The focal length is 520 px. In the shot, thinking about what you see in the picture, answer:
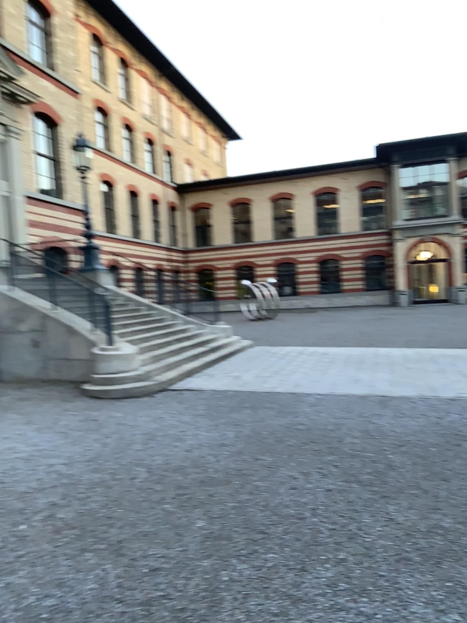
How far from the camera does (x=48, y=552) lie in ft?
10.4

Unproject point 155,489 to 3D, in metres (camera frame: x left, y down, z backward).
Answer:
(0.62, 1.48, -4.16)

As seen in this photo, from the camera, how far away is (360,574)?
9.30 ft

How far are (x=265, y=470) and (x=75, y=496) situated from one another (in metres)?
1.59

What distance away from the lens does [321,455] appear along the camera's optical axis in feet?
16.0

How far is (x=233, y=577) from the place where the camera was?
2877mm

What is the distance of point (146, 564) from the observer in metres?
3.03

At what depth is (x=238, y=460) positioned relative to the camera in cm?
482

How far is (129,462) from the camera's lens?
4.83 m

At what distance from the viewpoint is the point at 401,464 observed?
454 cm

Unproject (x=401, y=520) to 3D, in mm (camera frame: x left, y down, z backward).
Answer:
(-1131, 1447, -3479)

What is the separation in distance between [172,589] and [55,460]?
2546mm

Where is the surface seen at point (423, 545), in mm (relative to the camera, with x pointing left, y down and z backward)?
(-1156, 1457, -3148)

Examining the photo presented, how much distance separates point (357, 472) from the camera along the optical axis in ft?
14.5
